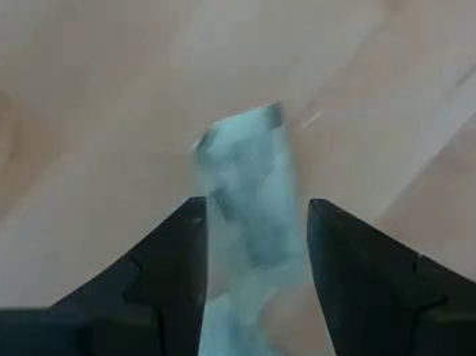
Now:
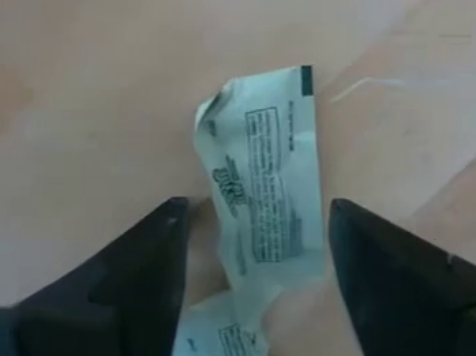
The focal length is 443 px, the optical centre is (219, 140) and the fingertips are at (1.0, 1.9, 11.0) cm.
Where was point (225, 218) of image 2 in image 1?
[221, 232]
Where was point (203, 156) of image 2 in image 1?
[201, 181]
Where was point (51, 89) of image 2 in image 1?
[79, 138]
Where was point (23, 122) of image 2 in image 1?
[59, 164]
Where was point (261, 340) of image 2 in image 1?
[261, 335]
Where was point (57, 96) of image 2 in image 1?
[85, 143]
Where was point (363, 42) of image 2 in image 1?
[316, 83]
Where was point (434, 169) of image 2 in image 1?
[391, 177]
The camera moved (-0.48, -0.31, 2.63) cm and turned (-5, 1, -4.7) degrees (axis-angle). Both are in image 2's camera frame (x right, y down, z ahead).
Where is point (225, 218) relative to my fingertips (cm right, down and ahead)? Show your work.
Match in image 1: (221, 232)
Lens distortion: small
Corrected for the turn = (221, 232) rotated by (5, -1, 4.7) degrees = (207, 192)
Shift in y = 192 - 218 = -26 px
Pixels from centre = 192 - 140 = 52 px
Depth = (focal length * move down - pixels from centre * move ahead) / shift = (443 * (-0.31) - 52 * 2.63) / (-26) = (-137.33 - 136.76) / (-26) = -274.09 / (-26) = 10.5 cm
Right of the camera = (x - centre x) * depth / focal length = (225 - 219) * 10.5 / 443 = 0.1 cm
Down from the camera = (y - centre y) * depth / focal length = (218 - 140) * 10.5 / 443 = 1.8 cm
From the fingertips = (right, down, depth) - fingertips = (0.1, 1.8, 10.5) - (1.0, 1.9, 11.0) = (-0.9, -0.1, -0.5) cm
Would closing now pinch that exact spot? yes
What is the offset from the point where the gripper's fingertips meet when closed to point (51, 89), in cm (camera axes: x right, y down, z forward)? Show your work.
Match in image 1: (79, 138)
Lens distortion: small
Corrected for the turn = (79, 138) rotated by (5, -1, 4.7) degrees = (72, 87)
Shift in x = 72 - 51 = 21 px
Pixels from centre = 72 - 219 = -147 px
Depth = (focal length * move right - pixels from centre * move ahead) / shift = (443 * (-0.48) - (-147) * 2.63) / 21 = (-212.64 - (-386.61)) / 21 = 173.97 / 21 = 8.3 cm
Right of the camera = (x - centre x) * depth / focal length = (51 - 219) * 8.3 / 443 = -3.1 cm
Down from the camera = (y - centre y) * depth / focal length = (89 - 140) * 8.3 / 443 = -1.0 cm
From the fingertips = (right, down, depth) - fingertips = (-3.1, -1.0, 8.3) - (1.0, 1.9, 11.0) = (-4.1, -2.9, -2.7) cm
Would closing now pinch that exact spot? no
